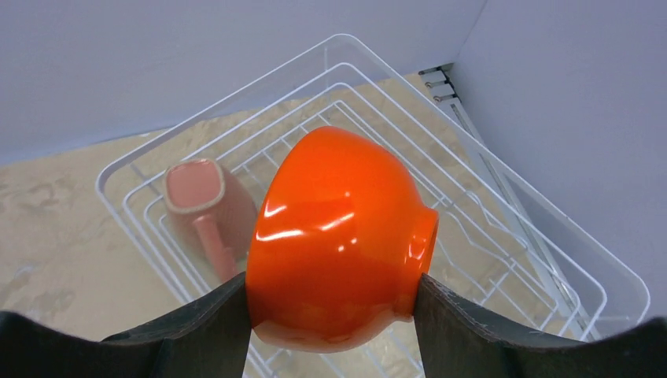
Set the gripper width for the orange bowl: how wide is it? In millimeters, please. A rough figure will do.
66 mm.
